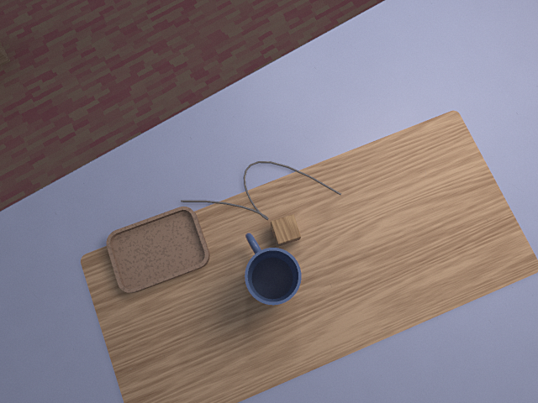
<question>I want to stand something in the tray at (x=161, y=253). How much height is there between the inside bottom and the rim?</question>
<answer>1.1 cm.</answer>
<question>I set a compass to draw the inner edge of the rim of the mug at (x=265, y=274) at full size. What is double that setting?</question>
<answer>6.8 cm.</answer>
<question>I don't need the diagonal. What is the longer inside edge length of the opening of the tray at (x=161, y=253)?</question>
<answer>13.5 cm.</answer>
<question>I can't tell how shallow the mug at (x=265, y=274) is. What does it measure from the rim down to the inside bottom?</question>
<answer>9.9 cm.</answer>
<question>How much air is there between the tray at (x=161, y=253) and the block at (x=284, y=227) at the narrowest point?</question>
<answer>10.6 cm.</answer>
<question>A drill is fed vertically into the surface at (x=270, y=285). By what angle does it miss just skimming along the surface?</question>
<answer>90°.</answer>
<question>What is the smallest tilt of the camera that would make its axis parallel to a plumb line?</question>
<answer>12°.</answer>
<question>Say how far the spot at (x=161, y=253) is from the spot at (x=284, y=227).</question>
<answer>20.0 cm.</answer>
